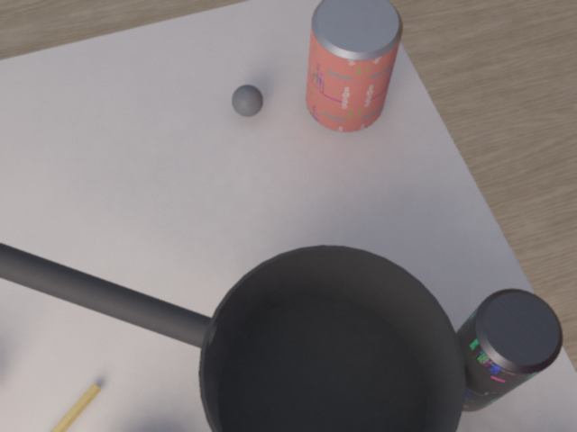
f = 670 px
Question: Say which is more distant from the camera: the spot at (183, 122) or the can @ (351, 61).
Answer: the spot at (183, 122)

Question: I need to know: is the ball @ (247, 100) over 900 millimetres from the camera?
Answer: no

Question: Quick one: depth of the spot at (435, 338) (mm)? No need to be exact.
Answer: 468 millimetres

Question: How far off is the spot at (375, 415) from whoever took this picture (mm)? No need to be exact.
Answer: 500 millimetres

Question: Distance from camera: which is greater, the spot at (481, 94) or the spot at (51, 278)?
Answer: the spot at (481, 94)

Question: What's the z-distance of the spot at (286, 389) from the camera (mm)? No need to be exact.
Answer: 507 millimetres

Question: Could you estimate how far the spot at (283, 284) is from the camera (mm)? No need to be exact.
Answer: 503 millimetres

